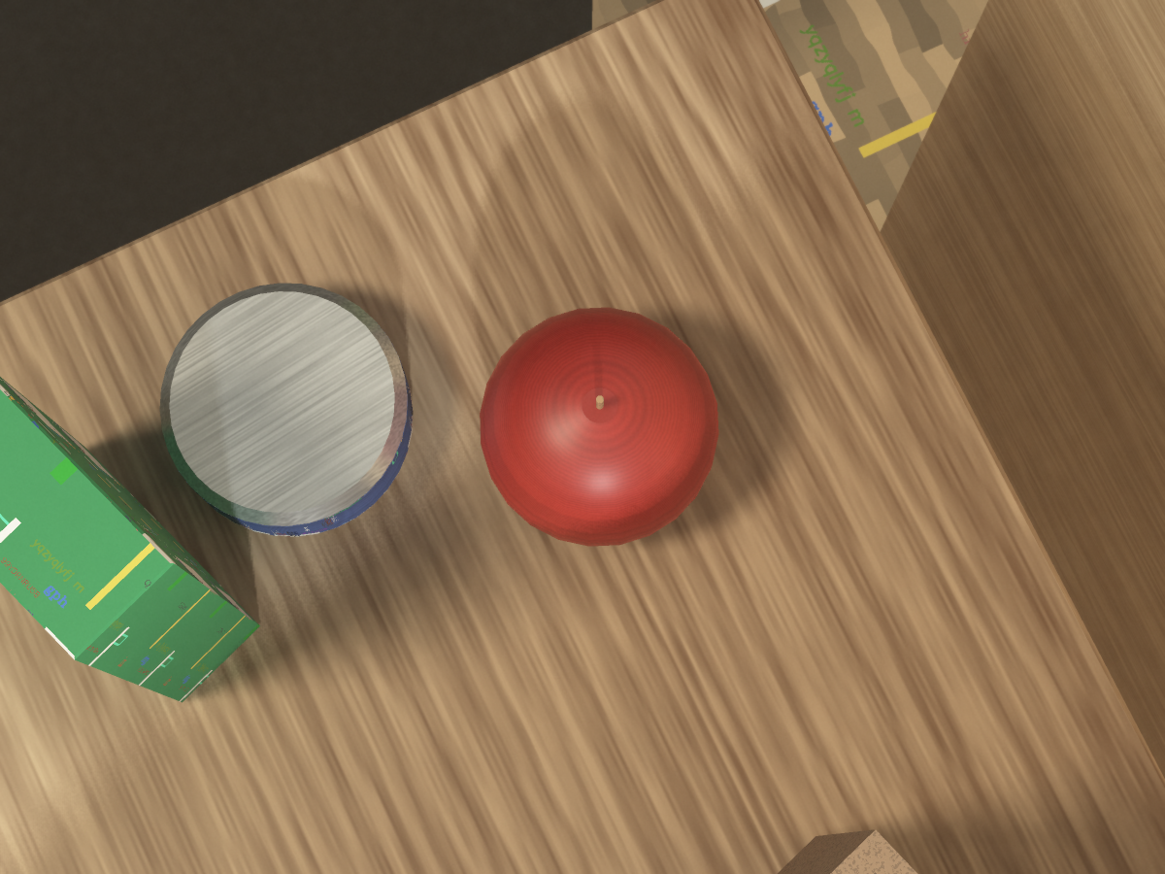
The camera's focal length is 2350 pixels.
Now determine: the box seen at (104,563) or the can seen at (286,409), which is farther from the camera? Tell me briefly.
The can.
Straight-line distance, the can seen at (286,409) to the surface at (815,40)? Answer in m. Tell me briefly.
0.912 m or so.
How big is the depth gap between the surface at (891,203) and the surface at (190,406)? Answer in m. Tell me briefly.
by 0.811 m
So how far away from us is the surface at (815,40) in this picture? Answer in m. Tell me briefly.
The surface at (815,40) sits about 1.634 m away.
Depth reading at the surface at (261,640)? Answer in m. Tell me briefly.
I'd say 0.823 m.
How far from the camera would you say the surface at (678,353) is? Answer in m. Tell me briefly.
It's roughly 0.779 m from the lens.
